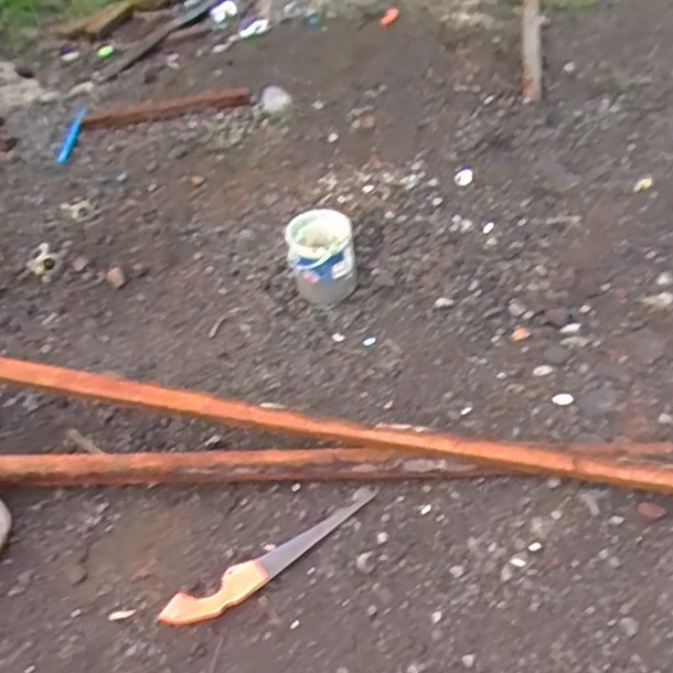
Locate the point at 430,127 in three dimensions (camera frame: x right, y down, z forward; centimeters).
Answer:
(30.5, -67.6, 225.9)

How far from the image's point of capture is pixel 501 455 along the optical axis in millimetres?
1468

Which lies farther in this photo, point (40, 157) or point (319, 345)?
point (40, 157)

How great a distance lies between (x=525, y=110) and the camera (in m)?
2.27

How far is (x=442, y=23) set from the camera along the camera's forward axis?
2558 mm

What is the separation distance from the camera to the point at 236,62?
248.1 cm

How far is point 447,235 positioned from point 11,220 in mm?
1437

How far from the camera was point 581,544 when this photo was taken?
4.527ft

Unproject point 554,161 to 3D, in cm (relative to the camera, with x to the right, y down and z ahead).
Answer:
(66.0, -53.0, 211.7)

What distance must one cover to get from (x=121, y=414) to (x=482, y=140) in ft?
4.54

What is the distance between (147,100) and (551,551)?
6.864 feet

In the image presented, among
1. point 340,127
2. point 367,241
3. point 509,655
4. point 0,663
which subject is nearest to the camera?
point 509,655

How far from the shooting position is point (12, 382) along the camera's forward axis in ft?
5.80

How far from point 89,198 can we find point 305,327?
970mm

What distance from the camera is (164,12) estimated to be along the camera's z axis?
234.4 cm

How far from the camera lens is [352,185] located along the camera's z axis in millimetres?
2168

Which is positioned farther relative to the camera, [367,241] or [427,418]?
[367,241]

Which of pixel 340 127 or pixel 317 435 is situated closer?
pixel 317 435

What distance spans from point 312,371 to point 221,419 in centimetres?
27.3

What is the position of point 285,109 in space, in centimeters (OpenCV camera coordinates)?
(-17.2, -76.1, 234.6)

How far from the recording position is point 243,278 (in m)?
2.04

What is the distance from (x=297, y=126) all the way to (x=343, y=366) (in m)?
0.95

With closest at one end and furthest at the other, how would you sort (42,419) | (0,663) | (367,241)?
(0,663)
(42,419)
(367,241)
